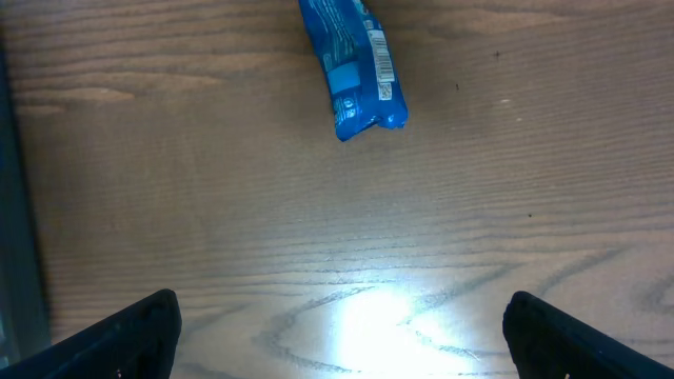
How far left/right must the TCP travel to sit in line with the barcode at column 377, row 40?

2.6 cm right

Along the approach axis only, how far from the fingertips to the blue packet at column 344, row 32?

18.5 cm

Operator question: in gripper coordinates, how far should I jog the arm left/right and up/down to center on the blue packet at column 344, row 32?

0.4 cm right, then 6.7 cm up

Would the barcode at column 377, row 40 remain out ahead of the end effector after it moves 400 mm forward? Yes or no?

No

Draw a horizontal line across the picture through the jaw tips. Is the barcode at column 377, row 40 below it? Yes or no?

No

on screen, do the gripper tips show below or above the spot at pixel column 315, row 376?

Above

